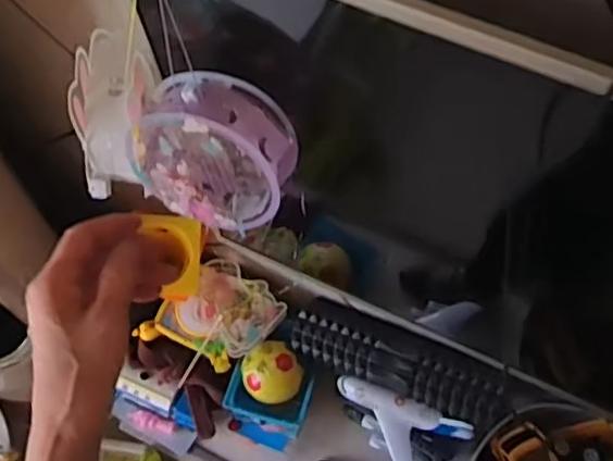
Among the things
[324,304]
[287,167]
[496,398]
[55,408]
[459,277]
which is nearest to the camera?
[55,408]

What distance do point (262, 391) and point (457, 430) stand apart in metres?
0.393

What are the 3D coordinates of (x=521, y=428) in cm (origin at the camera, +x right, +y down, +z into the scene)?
(38.3, 35.4, 115.3)

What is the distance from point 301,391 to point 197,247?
376mm

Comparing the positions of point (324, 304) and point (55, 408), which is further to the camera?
point (324, 304)

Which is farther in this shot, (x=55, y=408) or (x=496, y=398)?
(x=496, y=398)

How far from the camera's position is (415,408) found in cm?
128.6

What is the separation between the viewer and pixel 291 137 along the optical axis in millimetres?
685

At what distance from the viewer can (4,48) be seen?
119.3cm

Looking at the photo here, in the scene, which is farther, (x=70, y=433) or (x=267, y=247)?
(x=267, y=247)

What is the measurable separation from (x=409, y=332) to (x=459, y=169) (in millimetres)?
838

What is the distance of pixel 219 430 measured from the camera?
54.71 inches

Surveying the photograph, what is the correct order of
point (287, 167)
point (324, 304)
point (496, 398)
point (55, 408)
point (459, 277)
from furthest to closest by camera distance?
point (459, 277) > point (324, 304) > point (496, 398) > point (287, 167) > point (55, 408)

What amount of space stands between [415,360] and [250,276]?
0.383 meters

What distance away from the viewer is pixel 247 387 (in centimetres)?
132.9

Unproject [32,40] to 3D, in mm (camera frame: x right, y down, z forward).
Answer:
(-500, -345, 1177)

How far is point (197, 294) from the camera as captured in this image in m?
1.307

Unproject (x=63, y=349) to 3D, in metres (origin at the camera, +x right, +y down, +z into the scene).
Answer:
(-0.138, 0.067, 0.366)

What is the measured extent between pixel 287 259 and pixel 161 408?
42.5 centimetres

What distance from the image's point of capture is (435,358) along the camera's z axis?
4.053ft

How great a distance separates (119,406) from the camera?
1.425 meters

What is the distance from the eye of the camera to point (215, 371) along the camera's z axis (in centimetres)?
134.3

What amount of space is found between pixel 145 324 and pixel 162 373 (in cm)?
11.1
